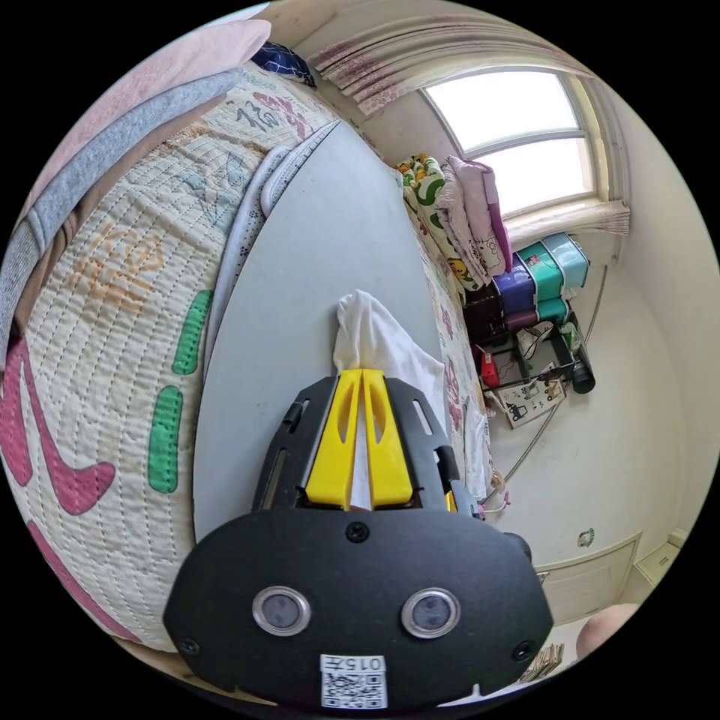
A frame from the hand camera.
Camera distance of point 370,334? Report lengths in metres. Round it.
Roughly 0.21 metres from the viewpoint.

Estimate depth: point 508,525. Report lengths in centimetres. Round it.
Around 148 centimetres.

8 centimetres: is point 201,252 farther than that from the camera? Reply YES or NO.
YES

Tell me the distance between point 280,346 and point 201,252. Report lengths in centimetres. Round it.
The distance is about 10 centimetres.

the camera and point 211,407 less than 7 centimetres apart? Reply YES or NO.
NO

